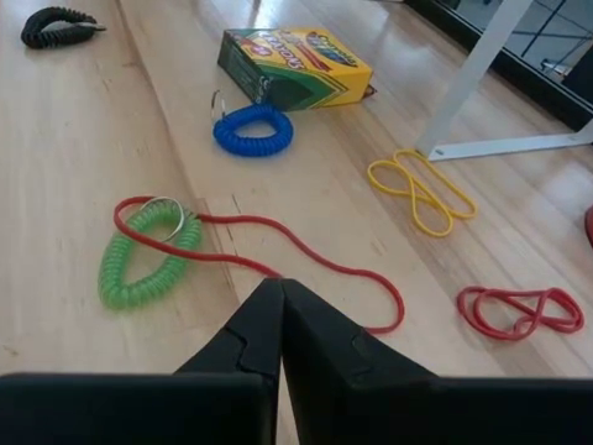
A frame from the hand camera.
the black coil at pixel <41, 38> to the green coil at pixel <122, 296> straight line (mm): 215
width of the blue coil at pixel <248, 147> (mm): 53
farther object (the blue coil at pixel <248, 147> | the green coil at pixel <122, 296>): blue coil
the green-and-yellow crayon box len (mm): 112
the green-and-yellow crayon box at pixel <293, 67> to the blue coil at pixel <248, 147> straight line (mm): 80
